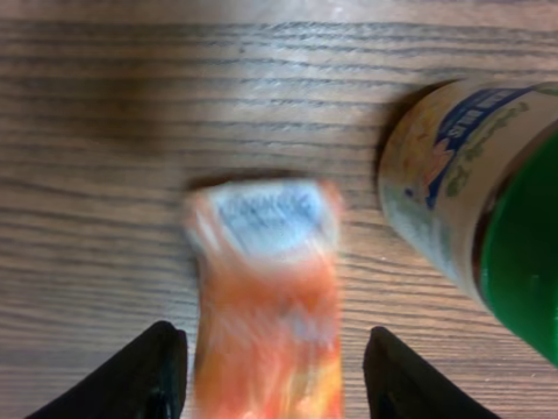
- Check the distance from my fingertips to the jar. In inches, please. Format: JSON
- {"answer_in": 2.8}
